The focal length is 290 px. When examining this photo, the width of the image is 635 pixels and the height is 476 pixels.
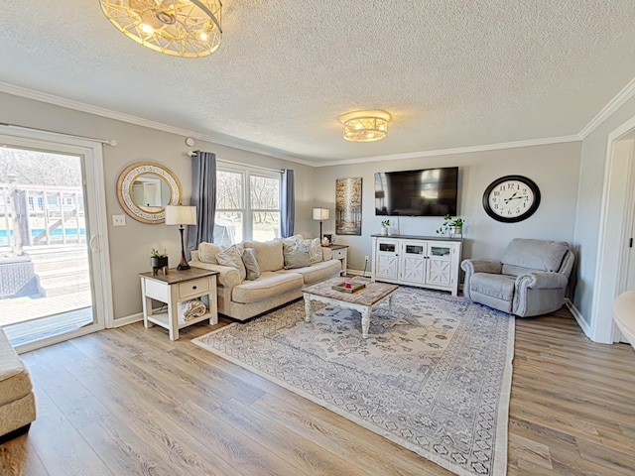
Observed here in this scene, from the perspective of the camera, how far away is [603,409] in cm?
198

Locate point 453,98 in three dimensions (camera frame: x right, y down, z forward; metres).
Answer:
(1.26, -1.29, 2.68)

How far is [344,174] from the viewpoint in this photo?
239 inches

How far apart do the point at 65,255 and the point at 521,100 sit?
15.6ft

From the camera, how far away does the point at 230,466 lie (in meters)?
1.55

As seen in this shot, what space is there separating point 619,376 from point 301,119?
3786mm

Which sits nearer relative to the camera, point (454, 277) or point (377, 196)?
point (454, 277)

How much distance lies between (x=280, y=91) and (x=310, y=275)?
2.58 metres

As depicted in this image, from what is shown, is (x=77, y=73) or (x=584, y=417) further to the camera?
(x=77, y=73)

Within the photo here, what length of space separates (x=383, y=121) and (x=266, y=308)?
8.69 ft

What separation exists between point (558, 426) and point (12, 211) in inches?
182

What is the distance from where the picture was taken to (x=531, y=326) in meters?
3.39

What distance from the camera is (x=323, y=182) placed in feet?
21.0

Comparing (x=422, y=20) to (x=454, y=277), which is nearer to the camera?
(x=422, y=20)

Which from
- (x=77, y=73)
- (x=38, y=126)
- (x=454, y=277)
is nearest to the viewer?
(x=77, y=73)

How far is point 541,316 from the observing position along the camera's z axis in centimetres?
369

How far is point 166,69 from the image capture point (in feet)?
7.18

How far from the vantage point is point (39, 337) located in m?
2.85

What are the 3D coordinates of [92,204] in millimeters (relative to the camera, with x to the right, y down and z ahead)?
(-2428, -359, 3125)

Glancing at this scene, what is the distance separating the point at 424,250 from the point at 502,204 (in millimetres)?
1388

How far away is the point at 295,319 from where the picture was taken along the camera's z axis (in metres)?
3.57

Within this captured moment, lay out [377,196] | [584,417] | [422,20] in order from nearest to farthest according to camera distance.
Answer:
1. [422,20]
2. [584,417]
3. [377,196]

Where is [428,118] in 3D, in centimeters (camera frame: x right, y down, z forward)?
(125, -135, 326)
